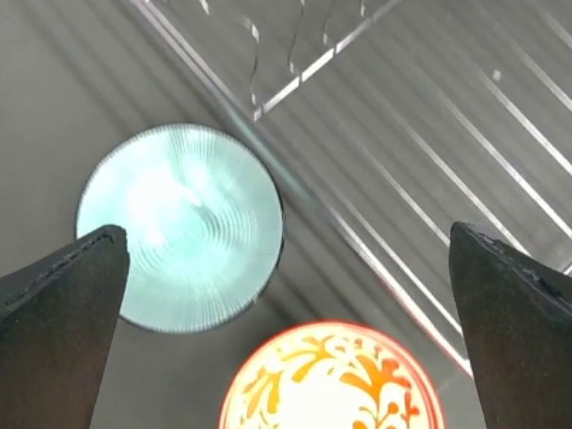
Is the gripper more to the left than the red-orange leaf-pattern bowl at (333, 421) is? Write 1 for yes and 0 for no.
1
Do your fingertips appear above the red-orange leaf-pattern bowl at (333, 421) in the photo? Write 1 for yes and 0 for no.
1
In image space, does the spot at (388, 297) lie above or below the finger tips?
below
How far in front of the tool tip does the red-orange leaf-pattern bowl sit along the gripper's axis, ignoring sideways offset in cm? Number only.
1.1
